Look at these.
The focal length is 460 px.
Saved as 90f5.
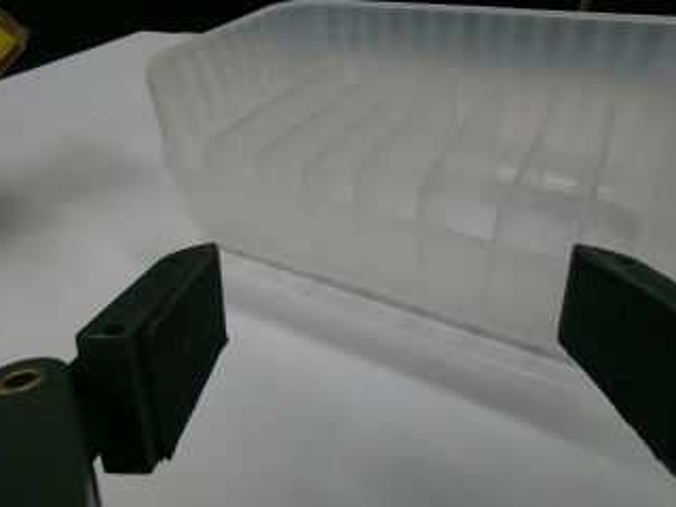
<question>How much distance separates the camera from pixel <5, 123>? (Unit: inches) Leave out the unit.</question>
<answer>16.3</answer>
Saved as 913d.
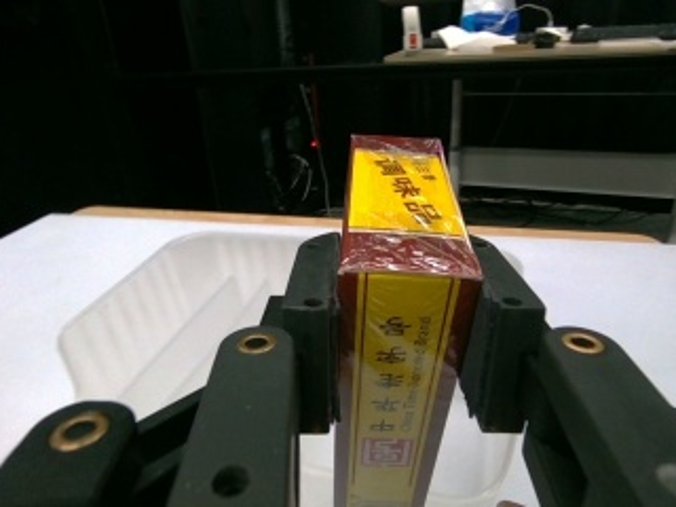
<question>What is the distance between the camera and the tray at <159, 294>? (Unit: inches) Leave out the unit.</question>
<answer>12.4</answer>
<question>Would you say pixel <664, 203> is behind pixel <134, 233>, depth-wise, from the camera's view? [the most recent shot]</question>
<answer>yes</answer>
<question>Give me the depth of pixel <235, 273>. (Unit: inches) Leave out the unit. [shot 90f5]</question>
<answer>9.3</answer>
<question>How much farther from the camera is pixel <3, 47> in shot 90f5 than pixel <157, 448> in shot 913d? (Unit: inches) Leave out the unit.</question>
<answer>6.2</answer>
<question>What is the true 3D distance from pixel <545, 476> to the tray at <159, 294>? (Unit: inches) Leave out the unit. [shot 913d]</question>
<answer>11.5</answer>
